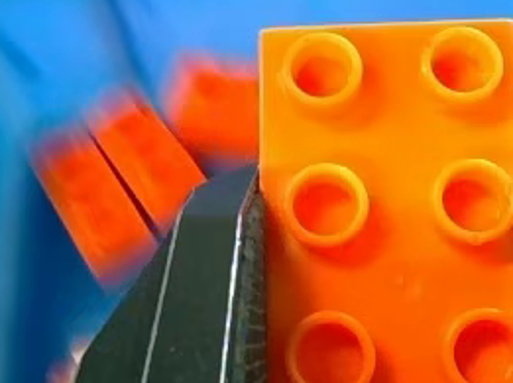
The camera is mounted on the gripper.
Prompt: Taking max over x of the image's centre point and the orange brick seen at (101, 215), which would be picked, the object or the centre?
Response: the centre

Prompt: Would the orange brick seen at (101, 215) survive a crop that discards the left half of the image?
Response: no

